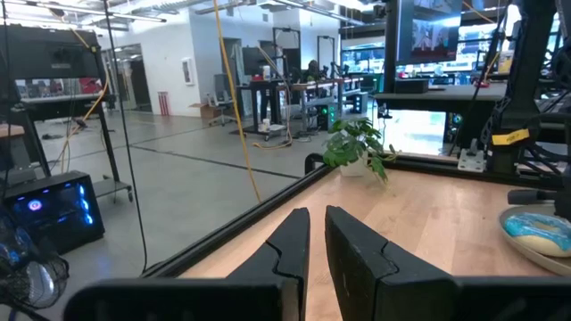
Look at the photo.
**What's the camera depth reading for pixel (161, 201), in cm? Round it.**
about 257 centimeters

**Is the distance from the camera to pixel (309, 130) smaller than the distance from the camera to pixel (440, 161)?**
no

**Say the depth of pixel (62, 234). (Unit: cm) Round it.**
about 191 centimeters

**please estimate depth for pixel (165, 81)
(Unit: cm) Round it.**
about 567 centimeters

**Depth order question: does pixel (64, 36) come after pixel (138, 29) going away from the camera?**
no

